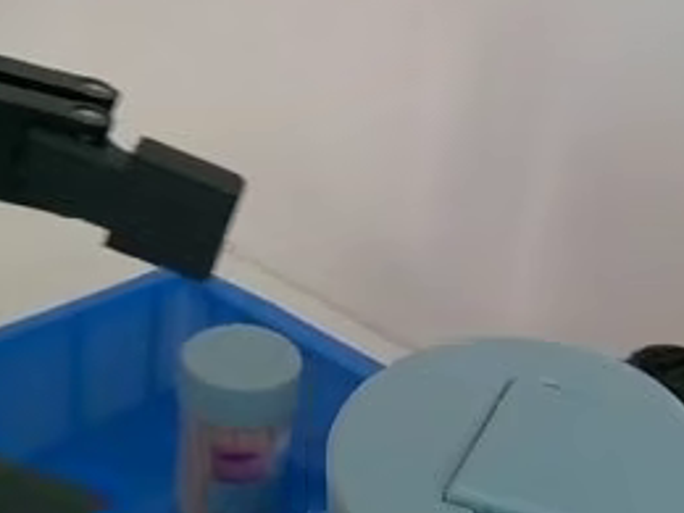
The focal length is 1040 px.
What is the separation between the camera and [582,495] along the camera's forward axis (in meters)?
0.11

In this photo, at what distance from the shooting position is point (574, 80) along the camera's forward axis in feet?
1.62

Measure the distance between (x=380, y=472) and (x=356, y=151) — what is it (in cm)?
48.9

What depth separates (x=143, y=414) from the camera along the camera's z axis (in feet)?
1.71

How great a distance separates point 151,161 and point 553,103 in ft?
1.19

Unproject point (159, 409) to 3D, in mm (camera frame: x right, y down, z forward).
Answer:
(-89, 76, 525)

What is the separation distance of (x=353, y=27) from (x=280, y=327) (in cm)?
18.5

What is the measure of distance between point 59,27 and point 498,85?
354 mm

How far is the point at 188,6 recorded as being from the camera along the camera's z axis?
65.5 cm

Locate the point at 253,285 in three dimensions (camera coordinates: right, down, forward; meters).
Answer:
(-0.054, 0.019, 0.663)

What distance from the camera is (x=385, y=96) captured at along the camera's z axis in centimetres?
57.3

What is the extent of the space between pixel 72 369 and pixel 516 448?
0.39 m

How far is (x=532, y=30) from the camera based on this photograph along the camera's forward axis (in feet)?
1.65

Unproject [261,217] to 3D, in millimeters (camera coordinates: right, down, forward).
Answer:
(-49, -24, 666)

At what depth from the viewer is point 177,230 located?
0.18 m

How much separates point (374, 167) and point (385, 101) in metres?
0.04

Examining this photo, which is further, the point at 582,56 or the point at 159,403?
the point at 159,403

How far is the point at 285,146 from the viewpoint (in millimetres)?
635

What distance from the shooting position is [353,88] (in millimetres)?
587

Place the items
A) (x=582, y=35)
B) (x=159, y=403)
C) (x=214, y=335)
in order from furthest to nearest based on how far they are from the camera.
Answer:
(x=159, y=403) → (x=582, y=35) → (x=214, y=335)

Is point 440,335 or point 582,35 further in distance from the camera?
point 440,335

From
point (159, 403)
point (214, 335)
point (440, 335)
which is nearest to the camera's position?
point (214, 335)
